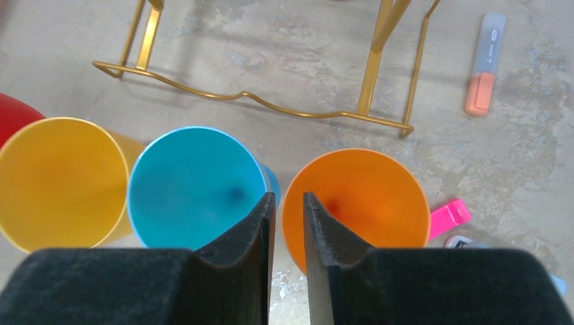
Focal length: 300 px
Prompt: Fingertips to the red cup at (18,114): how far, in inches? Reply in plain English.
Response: Right now, the red cup at (18,114) is 8.2 inches from the gripper tips.

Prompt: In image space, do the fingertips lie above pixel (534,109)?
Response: No.

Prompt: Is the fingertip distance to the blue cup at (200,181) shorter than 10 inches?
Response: yes

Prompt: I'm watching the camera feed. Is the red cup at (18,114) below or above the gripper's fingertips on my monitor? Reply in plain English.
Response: In the picture, the red cup at (18,114) is above the gripper's fingertips.

